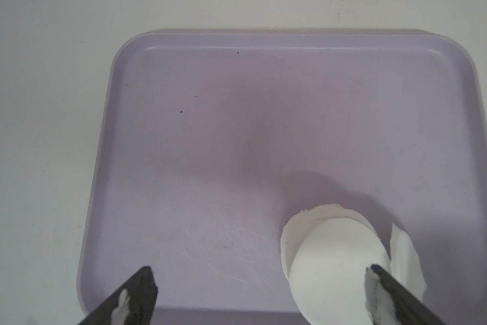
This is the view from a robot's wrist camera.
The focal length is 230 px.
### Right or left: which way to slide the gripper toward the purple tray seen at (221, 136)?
Left

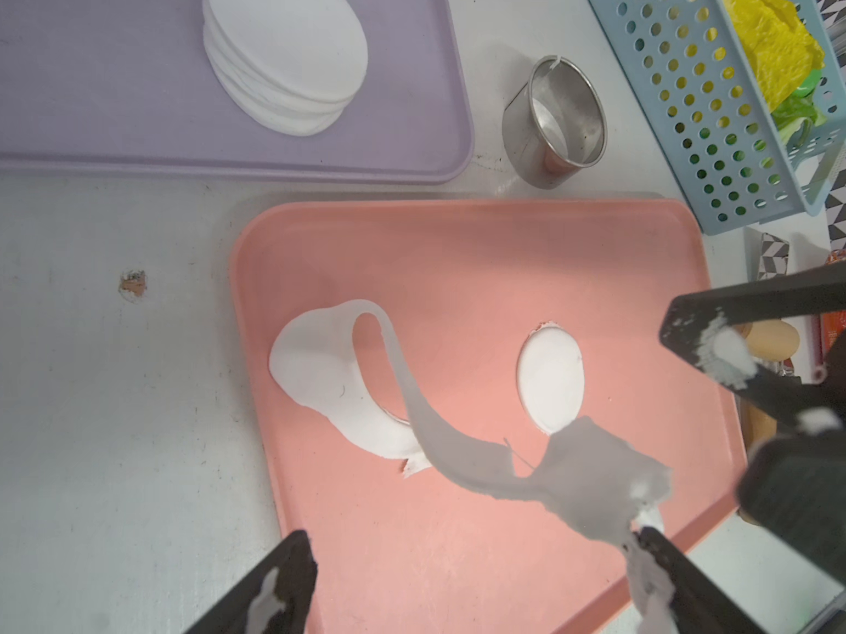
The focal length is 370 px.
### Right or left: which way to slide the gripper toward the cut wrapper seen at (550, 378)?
Right

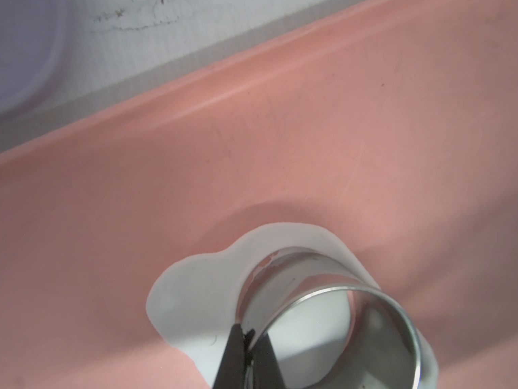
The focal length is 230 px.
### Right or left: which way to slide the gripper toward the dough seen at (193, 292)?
Left

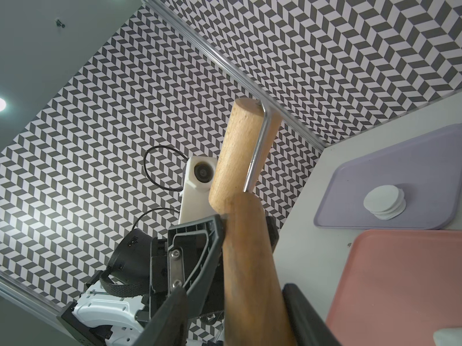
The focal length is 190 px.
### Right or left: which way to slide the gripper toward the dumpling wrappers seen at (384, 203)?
Right

